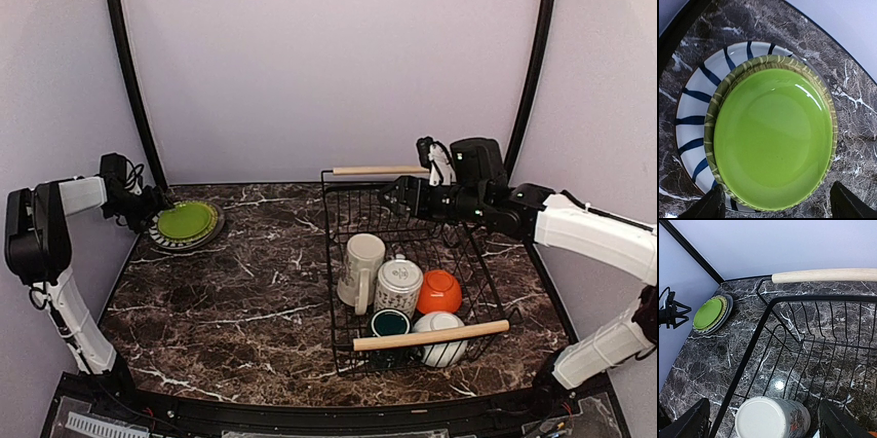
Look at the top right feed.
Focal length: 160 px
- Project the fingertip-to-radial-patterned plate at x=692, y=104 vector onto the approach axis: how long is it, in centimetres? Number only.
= 6.1
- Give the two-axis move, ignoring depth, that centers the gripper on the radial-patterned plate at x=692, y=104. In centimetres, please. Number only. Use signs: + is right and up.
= (-8.1, +3.7)
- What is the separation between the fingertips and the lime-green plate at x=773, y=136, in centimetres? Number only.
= 7.0
